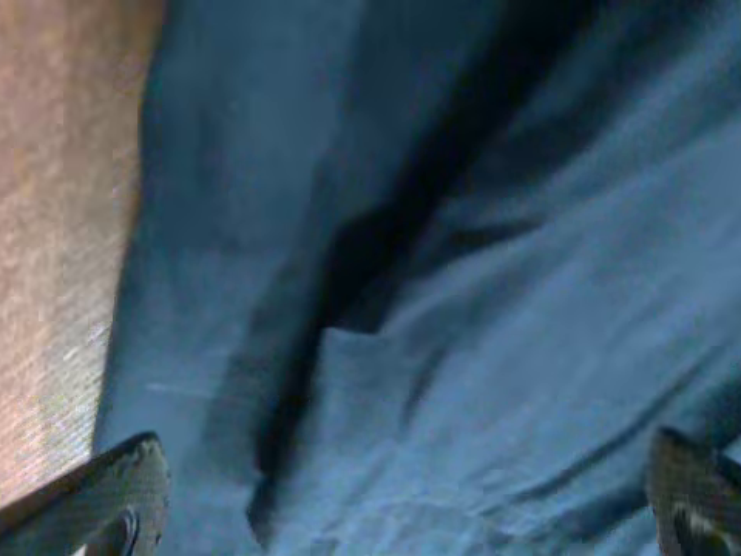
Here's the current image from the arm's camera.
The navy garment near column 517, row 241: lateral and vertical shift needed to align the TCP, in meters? Right by 0.033 m, then up by 0.016 m
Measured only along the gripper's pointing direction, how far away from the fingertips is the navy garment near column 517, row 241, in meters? Approximately 0.071 m
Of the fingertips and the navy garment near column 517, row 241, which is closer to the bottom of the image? The fingertips
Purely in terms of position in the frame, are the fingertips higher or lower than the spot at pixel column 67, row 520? Higher
